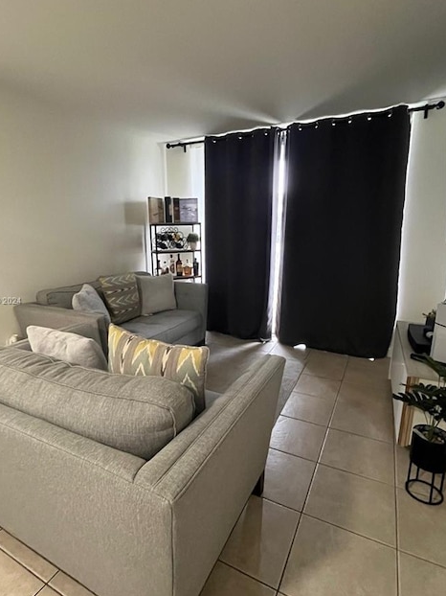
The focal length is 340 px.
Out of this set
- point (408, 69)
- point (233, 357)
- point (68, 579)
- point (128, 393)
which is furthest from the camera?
point (233, 357)

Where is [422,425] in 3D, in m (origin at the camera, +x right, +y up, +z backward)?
(1.00, -0.65, -1.76)

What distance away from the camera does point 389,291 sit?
10.3 ft

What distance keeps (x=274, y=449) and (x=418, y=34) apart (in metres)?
2.38

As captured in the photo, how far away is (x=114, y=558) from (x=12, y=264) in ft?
7.33

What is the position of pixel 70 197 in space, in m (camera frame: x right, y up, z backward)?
(-1.35, 0.88, -2.88)

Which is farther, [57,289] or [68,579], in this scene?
[57,289]

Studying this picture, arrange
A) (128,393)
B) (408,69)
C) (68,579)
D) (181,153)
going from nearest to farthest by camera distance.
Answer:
1. (128,393)
2. (68,579)
3. (408,69)
4. (181,153)

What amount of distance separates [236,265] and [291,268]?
588 millimetres

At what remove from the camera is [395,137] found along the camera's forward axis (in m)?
2.90

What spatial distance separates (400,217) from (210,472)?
2.88m

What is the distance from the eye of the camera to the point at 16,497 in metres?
1.05

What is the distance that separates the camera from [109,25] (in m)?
1.63

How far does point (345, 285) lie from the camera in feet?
10.8

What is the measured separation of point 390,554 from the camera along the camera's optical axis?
1385mm

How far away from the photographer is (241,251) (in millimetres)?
3646

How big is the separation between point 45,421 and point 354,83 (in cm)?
275

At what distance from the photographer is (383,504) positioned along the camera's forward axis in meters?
1.63

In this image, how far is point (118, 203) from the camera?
3423mm

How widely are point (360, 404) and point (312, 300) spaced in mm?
1209

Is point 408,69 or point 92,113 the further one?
point 92,113

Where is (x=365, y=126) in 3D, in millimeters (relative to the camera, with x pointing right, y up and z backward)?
(1207, 1471, -2981)

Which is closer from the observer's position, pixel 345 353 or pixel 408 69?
pixel 408 69
